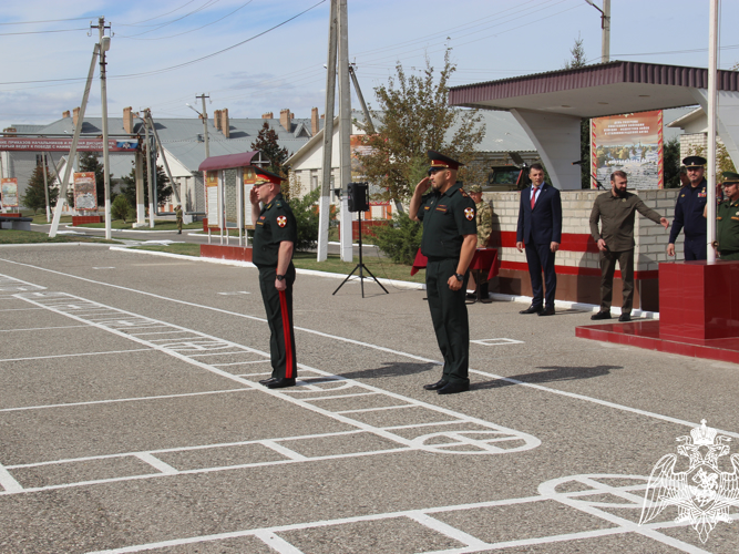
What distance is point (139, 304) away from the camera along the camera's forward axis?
49.4ft

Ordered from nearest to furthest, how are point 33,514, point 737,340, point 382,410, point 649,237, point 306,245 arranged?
point 33,514
point 382,410
point 737,340
point 649,237
point 306,245

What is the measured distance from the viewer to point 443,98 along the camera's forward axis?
107 feet

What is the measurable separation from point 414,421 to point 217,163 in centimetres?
2123

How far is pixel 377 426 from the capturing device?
6438mm

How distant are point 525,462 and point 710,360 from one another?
4.35 meters

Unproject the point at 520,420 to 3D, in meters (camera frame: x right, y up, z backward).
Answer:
(1.14, -1.09, -6.53)

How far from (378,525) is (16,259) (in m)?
26.8

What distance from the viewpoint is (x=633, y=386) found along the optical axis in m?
7.71

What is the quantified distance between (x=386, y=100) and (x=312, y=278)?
14564mm

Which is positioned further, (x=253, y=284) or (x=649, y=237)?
(x=253, y=284)

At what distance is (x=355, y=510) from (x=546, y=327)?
7374 millimetres

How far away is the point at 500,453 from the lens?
5.63m

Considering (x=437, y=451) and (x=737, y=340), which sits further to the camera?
(x=737, y=340)

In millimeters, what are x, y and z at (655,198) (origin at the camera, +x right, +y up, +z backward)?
(4141, 1132, -12493)

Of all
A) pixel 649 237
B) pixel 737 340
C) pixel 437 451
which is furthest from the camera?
pixel 649 237

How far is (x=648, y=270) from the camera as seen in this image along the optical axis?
41.9ft

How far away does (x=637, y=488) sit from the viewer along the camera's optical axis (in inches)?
193

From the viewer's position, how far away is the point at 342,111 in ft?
74.8

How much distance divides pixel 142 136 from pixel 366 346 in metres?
48.0

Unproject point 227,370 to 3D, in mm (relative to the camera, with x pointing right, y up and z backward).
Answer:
(-1450, -957, -8789)

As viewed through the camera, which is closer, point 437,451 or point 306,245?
point 437,451

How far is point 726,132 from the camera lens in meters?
15.2
